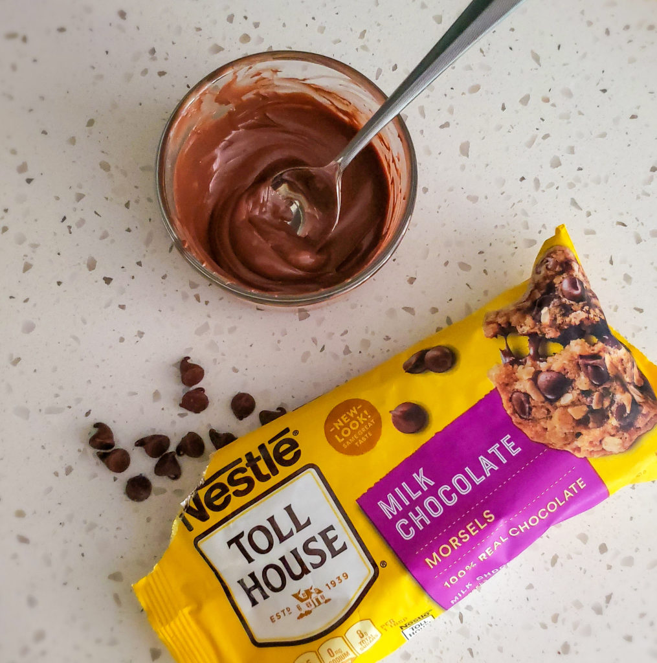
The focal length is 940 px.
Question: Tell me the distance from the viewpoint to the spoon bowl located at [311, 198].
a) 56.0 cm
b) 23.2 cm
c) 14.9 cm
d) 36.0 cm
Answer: d)

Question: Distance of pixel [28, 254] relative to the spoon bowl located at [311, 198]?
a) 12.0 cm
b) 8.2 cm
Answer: a)

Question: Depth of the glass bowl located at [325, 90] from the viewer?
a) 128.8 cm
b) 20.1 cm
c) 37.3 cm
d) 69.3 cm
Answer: c)

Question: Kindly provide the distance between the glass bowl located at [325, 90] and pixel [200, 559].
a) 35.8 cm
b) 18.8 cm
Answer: b)

